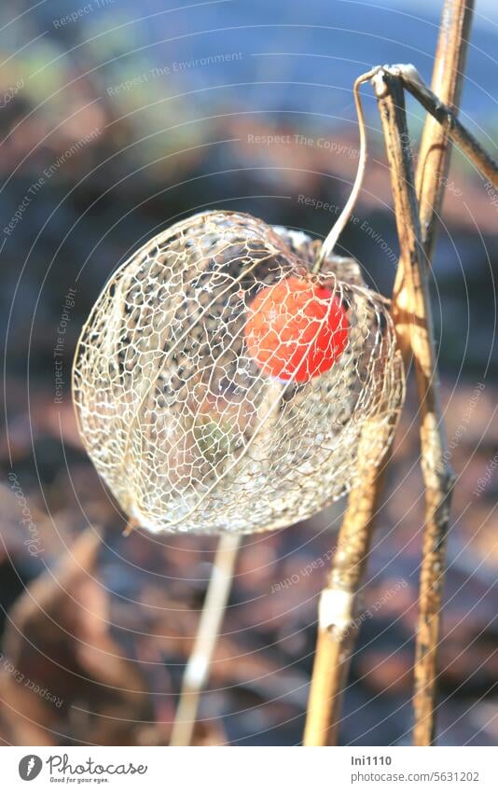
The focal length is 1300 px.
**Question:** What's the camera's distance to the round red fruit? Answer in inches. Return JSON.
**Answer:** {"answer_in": 7}

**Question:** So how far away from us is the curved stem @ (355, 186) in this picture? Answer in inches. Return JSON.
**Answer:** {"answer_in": 7}

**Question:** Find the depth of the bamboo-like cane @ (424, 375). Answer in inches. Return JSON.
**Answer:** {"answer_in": 7}

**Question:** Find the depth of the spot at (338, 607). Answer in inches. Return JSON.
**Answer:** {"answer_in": 8}

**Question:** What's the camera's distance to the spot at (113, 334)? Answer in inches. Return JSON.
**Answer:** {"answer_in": 8}

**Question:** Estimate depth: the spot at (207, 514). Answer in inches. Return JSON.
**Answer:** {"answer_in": 7}

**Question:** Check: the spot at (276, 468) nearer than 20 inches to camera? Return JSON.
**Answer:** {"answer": true}

